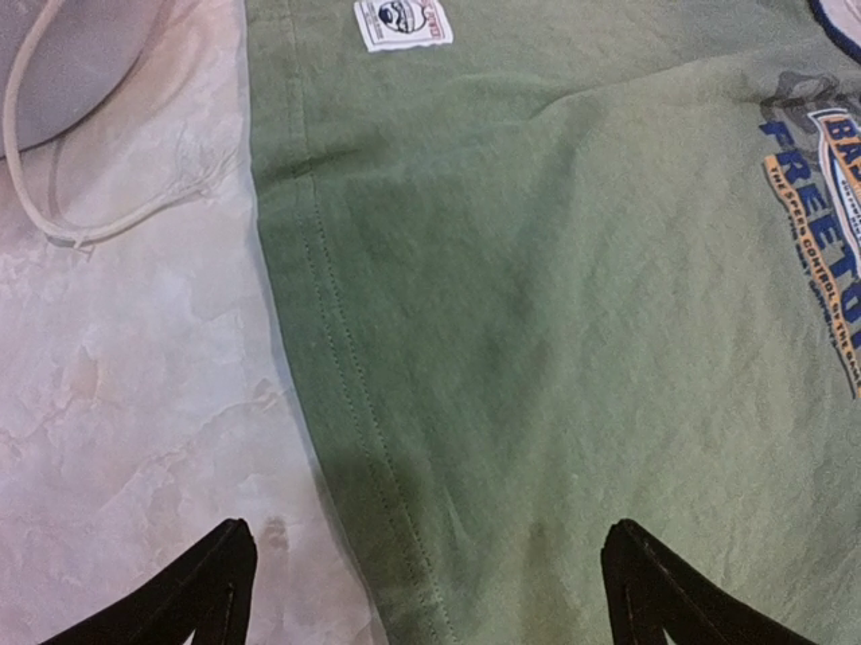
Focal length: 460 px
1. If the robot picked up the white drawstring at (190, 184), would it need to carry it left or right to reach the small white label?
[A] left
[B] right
[B] right
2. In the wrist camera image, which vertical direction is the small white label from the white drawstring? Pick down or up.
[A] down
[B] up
[B] up
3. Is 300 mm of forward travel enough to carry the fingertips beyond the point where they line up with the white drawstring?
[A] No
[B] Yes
[B] Yes
